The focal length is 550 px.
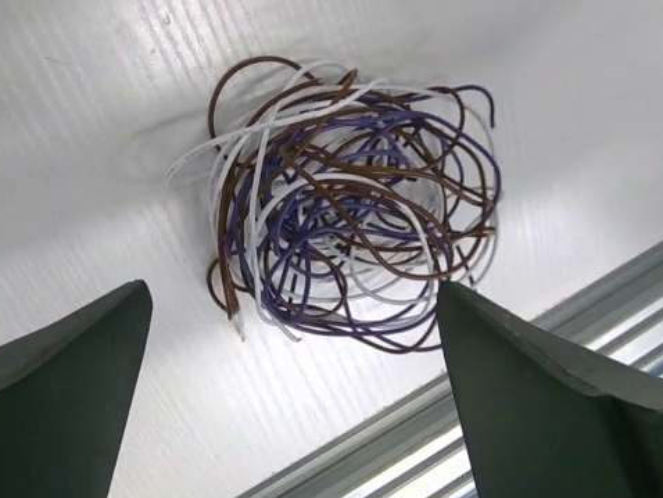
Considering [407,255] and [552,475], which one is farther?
[407,255]

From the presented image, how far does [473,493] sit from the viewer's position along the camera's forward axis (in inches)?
13.45

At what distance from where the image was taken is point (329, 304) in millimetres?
243

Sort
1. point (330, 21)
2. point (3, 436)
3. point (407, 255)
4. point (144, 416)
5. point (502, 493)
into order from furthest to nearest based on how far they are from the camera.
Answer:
point (407, 255) > point (144, 416) > point (330, 21) > point (502, 493) > point (3, 436)

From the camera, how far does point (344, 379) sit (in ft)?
0.874

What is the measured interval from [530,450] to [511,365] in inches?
0.56

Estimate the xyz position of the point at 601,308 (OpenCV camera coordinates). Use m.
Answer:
(0.159, 0.035, 0.332)

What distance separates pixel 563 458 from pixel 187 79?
161 millimetres

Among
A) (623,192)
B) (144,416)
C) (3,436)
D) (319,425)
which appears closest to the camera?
(3,436)

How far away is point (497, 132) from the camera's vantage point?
25.1cm

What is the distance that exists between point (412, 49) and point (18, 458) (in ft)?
0.641

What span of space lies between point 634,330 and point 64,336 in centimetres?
35.0

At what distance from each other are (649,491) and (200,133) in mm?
170

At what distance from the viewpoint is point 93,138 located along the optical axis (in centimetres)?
17.9

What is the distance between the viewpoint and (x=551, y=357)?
95mm

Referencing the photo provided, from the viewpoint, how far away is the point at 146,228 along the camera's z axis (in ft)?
0.650

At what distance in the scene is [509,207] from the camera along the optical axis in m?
0.270

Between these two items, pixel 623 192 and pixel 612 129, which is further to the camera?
pixel 623 192

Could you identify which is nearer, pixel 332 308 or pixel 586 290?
pixel 332 308

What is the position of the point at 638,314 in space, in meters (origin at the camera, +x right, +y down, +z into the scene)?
(0.190, 0.040, 0.349)

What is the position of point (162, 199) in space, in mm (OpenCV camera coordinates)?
(-62, -18, 197)

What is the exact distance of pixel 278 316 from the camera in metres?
0.204
